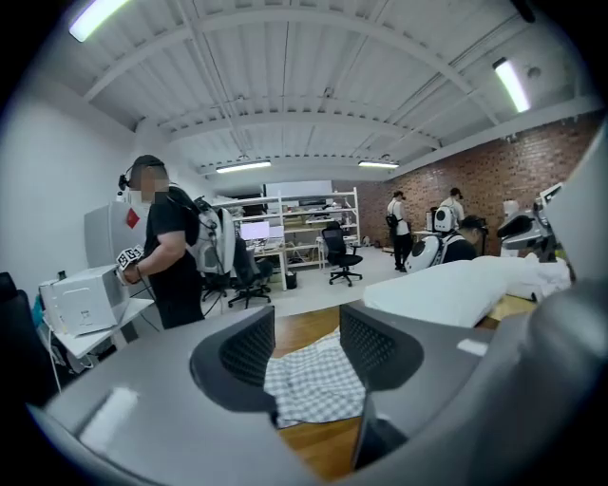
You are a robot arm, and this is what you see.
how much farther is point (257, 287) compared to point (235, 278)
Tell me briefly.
Approximately 0.27 metres.
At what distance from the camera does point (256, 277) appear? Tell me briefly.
The depth is 1.84 metres.
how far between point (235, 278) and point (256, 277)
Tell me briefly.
0.28 metres or so.
